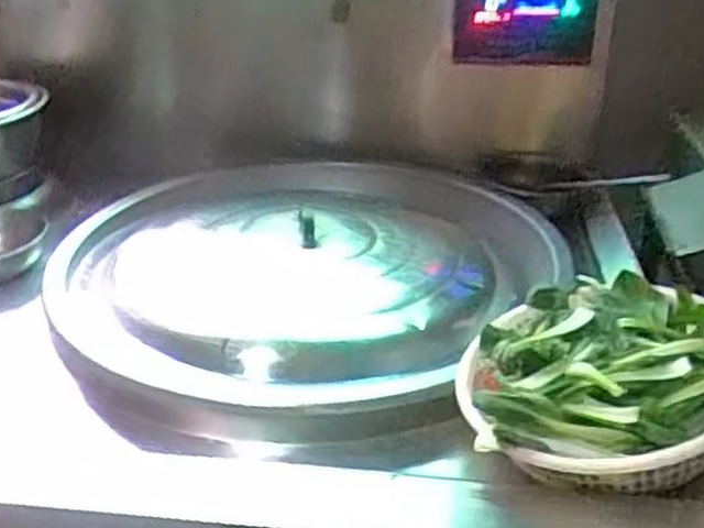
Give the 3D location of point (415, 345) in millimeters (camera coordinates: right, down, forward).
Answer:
(83, 108, 1067)

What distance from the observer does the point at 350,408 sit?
940mm

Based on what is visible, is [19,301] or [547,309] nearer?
[547,309]

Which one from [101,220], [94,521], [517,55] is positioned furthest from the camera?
[517,55]

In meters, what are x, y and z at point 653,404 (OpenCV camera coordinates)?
(0.299, 0.139, 0.807)

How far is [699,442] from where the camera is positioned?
2.492 ft

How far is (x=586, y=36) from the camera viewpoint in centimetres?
165.9

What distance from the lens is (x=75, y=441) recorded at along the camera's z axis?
1.20 m

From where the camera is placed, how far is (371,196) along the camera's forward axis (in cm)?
150.3

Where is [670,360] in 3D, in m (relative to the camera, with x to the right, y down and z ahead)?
(0.332, 0.101, 0.850)

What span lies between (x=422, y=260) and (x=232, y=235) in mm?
306

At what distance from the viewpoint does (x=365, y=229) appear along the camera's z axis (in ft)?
4.23

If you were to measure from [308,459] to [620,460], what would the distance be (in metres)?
0.34

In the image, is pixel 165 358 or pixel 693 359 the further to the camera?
pixel 165 358

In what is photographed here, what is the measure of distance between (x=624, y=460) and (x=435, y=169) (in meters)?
0.88

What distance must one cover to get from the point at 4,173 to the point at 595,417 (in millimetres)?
1147

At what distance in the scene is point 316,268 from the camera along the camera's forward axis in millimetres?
1264

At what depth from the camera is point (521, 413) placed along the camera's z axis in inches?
32.26

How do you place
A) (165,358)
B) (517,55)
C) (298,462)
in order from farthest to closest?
(517,55) → (165,358) → (298,462)

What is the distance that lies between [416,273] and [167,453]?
47.0 cm

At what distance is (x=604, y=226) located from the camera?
1.42 m

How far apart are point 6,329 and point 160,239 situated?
0.28m

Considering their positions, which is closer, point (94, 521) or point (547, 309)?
point (94, 521)
